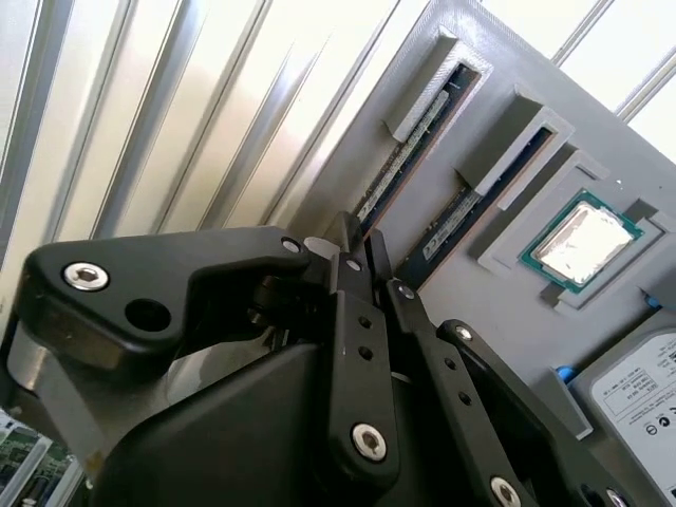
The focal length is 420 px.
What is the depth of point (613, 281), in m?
0.182
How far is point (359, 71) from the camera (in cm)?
15.3
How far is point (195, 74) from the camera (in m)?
0.154
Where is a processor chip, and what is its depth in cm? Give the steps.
Position in the image: (587, 235)
Endpoints: (549, 278), (612, 211)
Span in the image = sqrt((612 - 549)^2 + (278 - 211)^2) = 92 px
Real span ≈ 3.6 cm
Depth = focal length * real span / span in the image = 420 * 3.6 / 92 = 16.4 cm
